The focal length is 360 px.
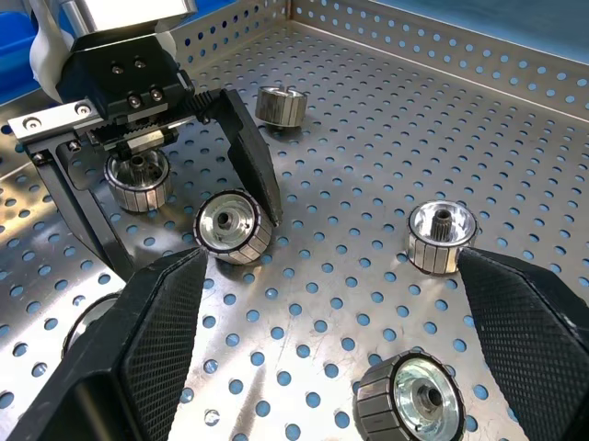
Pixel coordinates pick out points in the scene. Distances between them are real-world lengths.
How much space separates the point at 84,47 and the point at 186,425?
0.16 m

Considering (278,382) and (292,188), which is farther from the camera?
(292,188)

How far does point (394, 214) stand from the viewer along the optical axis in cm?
23.3

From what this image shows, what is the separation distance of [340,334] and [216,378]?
0.06 m

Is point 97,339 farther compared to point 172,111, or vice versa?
point 172,111

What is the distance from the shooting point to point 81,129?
0.15 meters

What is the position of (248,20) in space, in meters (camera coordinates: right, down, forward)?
(-0.039, -0.200, 0.357)

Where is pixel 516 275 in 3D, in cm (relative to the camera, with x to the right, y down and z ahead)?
(4.9, 1.2, 7.6)

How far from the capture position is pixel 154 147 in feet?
0.65

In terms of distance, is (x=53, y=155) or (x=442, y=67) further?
(x=442, y=67)

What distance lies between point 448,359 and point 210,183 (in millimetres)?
174

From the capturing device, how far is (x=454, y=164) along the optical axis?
26.2cm

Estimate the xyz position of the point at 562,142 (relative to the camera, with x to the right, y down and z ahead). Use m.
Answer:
(0.216, -0.061, 0.280)

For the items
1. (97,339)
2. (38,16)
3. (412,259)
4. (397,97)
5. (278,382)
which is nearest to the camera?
(97,339)

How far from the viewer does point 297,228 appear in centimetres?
22.4

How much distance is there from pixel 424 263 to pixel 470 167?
0.10 metres

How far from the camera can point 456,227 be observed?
0.20 m

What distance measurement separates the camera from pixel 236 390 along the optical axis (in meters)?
0.17

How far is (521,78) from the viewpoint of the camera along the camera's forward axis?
1.042ft

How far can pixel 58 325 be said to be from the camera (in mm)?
178

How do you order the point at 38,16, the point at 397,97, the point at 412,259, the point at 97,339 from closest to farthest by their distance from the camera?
the point at 97,339
the point at 38,16
the point at 412,259
the point at 397,97

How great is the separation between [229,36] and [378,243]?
0.25 metres

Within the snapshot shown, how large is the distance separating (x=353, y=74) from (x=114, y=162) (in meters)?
0.23
